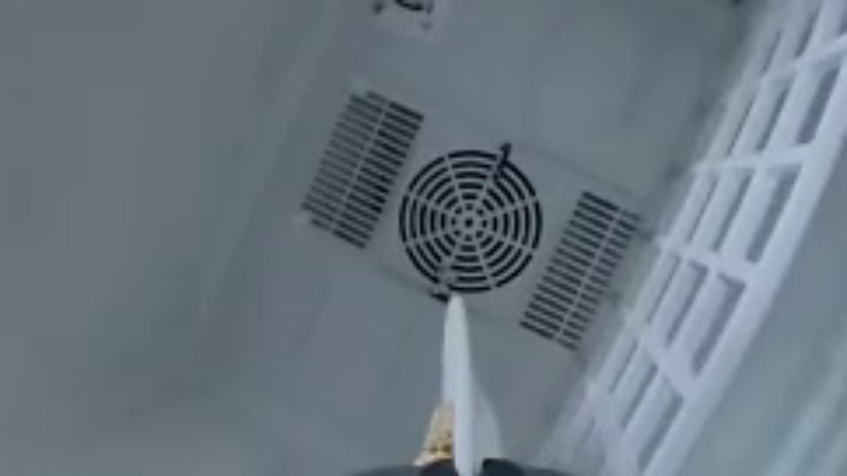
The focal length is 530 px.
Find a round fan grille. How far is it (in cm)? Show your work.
Position in the image: (467, 218)
Opposite edges: (406, 255), (535, 190)
Apparent size = √((535 − 406)² + (255 − 190)²) = 144 px
Real size ≈ 8.3 cm
Distance = focal length × real size ÷ apparent size = 530 × 8.3 ÷ 144 = 30.5 cm
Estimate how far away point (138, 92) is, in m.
0.191
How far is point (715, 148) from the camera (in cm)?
21.6
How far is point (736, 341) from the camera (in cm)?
13.2
